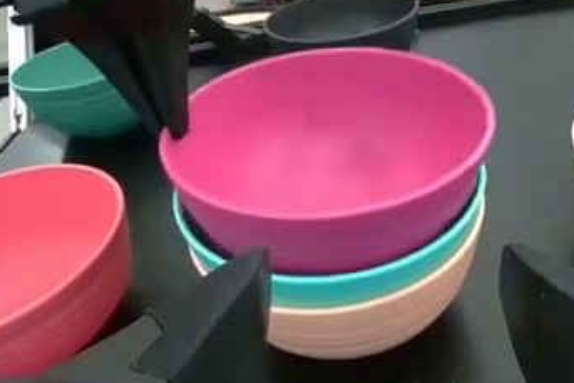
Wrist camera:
the magenta bowl located at column 330, row 158 left-right relation to gripper: left
the magenta bowl located at column 330, row 158 axial distance ahead of gripper (inches): 7.9
